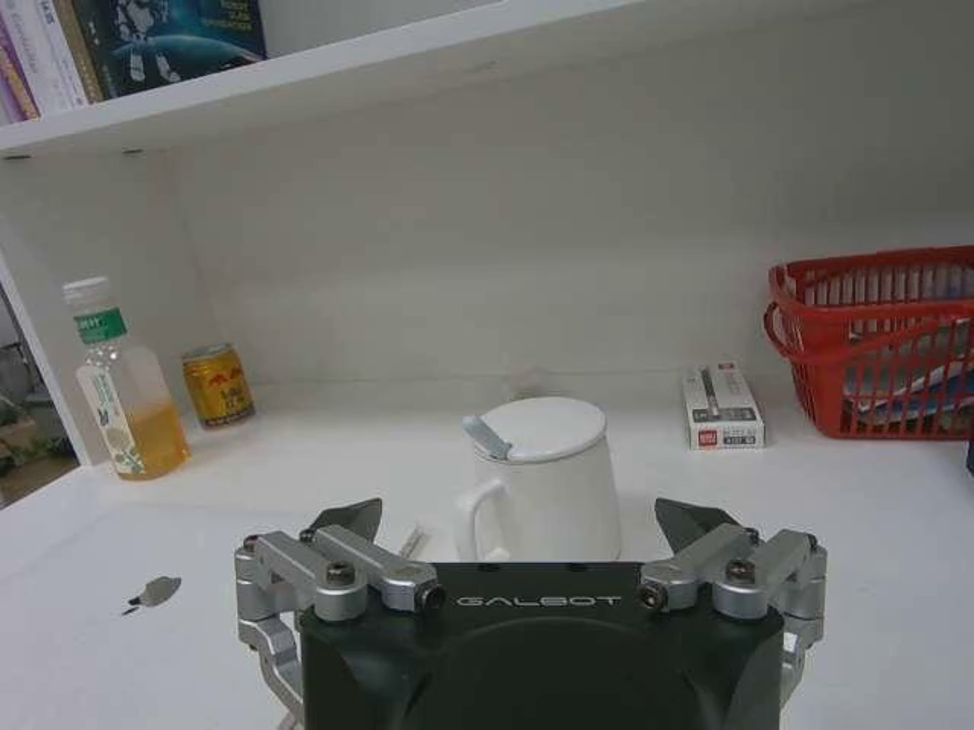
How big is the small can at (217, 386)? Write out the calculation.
Real size ~ 9.4 cm
Edge pixels: (204, 347), (230, 423)
Apparent size = sqrt((230 - 204)**2 + (423 - 347)**2) = 80 px
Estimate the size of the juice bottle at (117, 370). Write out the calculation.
Real size ~ 20.1 cm
Edge pixels: (82, 281), (159, 475)
Apparent size = sqrt((159 - 82)**2 + (475 - 281)**2) = 209 px
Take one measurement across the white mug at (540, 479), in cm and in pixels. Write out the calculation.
Real size ~ 8.2 cm
Edge pixels: (477, 479), (612, 479)
Apparent size = 612 - 477 = 135 px
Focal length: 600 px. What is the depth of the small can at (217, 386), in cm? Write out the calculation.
Depth = focal length * real size / apparent size = 600 * 9.4 / 80 = 70.5 cm
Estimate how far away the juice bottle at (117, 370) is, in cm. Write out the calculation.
Depth = focal length * real size / apparent size = 600 * 20.1 / 209 = 57.7 cm
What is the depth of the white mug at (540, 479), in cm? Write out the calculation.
Depth = focal length * real size / apparent size = 600 * 8.2 / 135 = 36.4 cm
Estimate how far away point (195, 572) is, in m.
0.418
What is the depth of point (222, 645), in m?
0.346
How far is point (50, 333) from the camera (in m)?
0.623
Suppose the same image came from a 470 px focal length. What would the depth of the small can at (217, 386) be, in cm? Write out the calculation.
Depth = focal length * real size / apparent size = 470 * 9.4 / 80 = 55.2 cm
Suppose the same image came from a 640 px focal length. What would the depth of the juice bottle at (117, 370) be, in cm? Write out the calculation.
Depth = focal length * real size / apparent size = 640 * 20.1 / 209 = 61.6 cm
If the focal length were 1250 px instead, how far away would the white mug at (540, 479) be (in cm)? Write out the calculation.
Depth = focal length * real size / apparent size = 1250 * 8.2 / 135 = 75.9 cm
